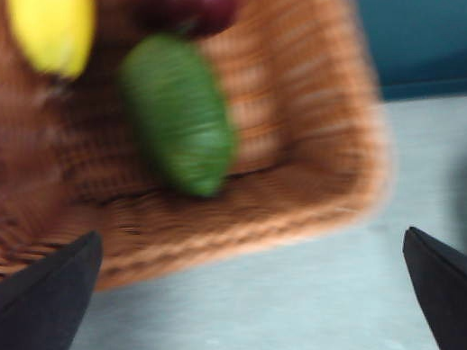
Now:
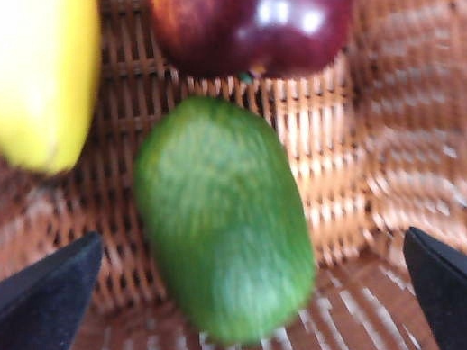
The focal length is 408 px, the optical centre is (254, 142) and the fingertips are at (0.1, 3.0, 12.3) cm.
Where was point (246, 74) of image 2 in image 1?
[179, 26]
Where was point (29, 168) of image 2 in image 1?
[51, 71]
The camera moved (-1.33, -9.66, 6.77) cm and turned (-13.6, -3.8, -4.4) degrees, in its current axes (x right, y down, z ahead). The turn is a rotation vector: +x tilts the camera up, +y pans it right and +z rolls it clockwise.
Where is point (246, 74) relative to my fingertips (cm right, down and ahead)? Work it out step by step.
In image 1: (179, 26)
Lens distortion: small
Without the rotation = (179, 26) rotated by (13.6, 3.8, 4.4) degrees = (214, -92)
Disparity in y = -92 - 74 = -166 px
Pixels from centre = -92 - 142 = -234 px
Depth = (focal length · move down - pixels from centre · move ahead) / disparity = (408 · (-9.66) - (-234) · 6.77) / (-166) = (-3941.28 - (-1584.18)) / (-166) = -2357.1 / (-166) = 14.2 cm
Right of the camera = (x - centre x) · depth / focal length = (246 - 254) · 14.2 / 408 = -0.3 cm
Down from the camera = (y - centre y) · depth / focal length = (74 - 142) · 14.2 / 408 = -2.4 cm
Offset = (right, down, depth) - fingertips = (-0.3, -2.4, 14.2) - (0.1, 3.0, 12.3) = (-0.4, -5.4, 1.9) cm
Would the fingertips close on that exact spot? no
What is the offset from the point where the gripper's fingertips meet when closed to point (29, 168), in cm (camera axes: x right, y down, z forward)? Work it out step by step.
In image 1: (51, 71)
Lens distortion: small
Without the rotation = (51, 71) rotated by (13.6, 3.8, 4.4) degrees = (80, -47)
Disparity in y = -47 - 168 = -215 px
Pixels from centre = -47 - 142 = -189 px
Depth = (focal length · move down - pixels from centre · move ahead) / disparity = (408 · (-9.66) - (-189) · 6.77) / (-215) = (-3941.28 - (-1279.53)) / (-215) = -2661.75 / (-215) = 12.4 cm
Right of the camera = (x - centre x) · depth / focal length = (29 - 254) · 12.4 / 408 = -6.8 cm
Down from the camera = (y - centre y) · depth / focal length = (168 - 142) · 12.4 / 408 = 0.8 cm
Offset = (right, down, depth) - fingertips = (-6.8, 0.8, 12.4) - (0.1, 3.0, 12.3) = (-6.9, -2.2, 0.1) cm
Would the fingertips close on that exact spot? no
